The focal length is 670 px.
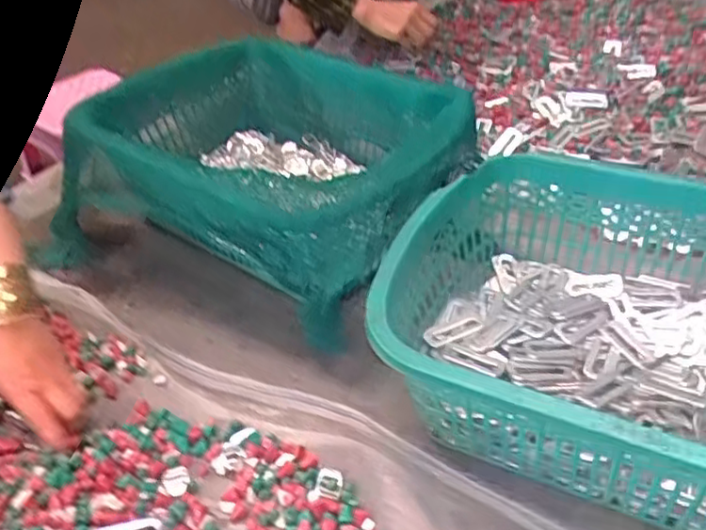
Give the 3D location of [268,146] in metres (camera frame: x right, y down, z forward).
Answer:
(-0.118, -0.166, 0.939)

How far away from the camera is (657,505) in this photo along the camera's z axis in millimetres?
535

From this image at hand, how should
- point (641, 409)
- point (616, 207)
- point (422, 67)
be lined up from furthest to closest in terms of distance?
point (422, 67)
point (616, 207)
point (641, 409)

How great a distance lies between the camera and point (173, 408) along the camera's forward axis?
0.68 meters

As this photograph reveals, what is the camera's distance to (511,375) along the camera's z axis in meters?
0.61

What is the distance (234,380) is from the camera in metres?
0.68

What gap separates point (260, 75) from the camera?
922mm

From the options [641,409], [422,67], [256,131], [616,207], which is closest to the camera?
[641,409]

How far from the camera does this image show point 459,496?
1.924 ft

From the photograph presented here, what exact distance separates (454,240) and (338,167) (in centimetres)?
28.7

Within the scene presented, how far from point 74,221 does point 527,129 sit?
64.4 centimetres

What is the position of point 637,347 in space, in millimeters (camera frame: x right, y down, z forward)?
(277, 81, 644)

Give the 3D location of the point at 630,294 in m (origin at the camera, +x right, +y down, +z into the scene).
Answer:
(0.296, 0.031, 0.708)

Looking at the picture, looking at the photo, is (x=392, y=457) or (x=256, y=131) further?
(x=256, y=131)

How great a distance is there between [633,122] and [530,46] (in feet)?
0.75

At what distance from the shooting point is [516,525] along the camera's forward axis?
1.831 feet

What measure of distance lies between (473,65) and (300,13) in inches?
12.26

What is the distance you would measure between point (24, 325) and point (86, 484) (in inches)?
6.32

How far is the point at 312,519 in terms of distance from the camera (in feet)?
1.84

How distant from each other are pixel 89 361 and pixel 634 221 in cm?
61.3

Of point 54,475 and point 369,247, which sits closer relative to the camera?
point 54,475

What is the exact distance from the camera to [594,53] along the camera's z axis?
3.799 feet

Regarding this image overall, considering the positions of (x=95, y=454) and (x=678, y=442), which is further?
(x=95, y=454)
